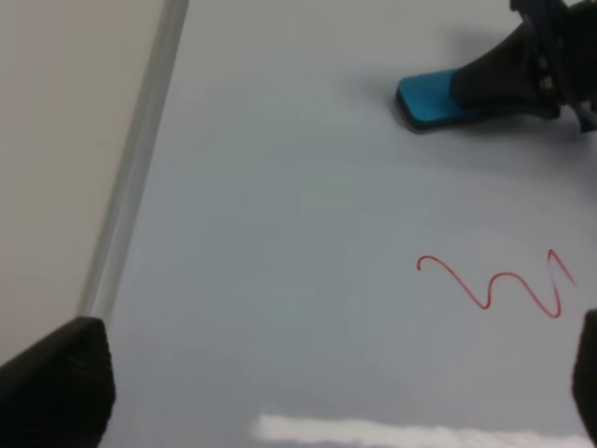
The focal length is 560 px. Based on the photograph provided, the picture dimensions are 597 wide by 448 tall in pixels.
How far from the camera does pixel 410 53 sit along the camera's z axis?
0.510 meters

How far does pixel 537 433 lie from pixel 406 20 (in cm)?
37.7

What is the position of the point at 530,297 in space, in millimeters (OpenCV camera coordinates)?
(153, 47, 384)

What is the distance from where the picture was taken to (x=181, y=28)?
0.523 meters

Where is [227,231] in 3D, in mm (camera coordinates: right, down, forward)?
(-54, 2, 397)

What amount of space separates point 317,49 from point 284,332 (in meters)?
0.272

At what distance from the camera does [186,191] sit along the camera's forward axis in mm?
415

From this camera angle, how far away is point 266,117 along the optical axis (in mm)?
460

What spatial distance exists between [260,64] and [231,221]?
0.164 meters

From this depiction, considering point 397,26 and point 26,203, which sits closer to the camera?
point 26,203

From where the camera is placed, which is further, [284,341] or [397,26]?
[397,26]

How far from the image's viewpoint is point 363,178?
0.433 meters

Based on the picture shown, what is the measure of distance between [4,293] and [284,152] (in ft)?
0.710

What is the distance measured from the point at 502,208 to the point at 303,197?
5.88 inches

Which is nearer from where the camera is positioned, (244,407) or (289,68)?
(244,407)

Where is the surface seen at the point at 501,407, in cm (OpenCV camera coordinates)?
(11.6, 10.6, 33.5)

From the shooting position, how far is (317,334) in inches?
13.97

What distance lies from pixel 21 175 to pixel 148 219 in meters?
0.104

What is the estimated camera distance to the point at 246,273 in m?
0.378

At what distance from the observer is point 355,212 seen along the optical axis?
41.5cm

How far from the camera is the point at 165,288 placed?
367mm

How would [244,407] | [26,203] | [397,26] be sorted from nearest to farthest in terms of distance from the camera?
1. [244,407]
2. [26,203]
3. [397,26]

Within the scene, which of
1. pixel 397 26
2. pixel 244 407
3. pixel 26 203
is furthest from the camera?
pixel 397 26
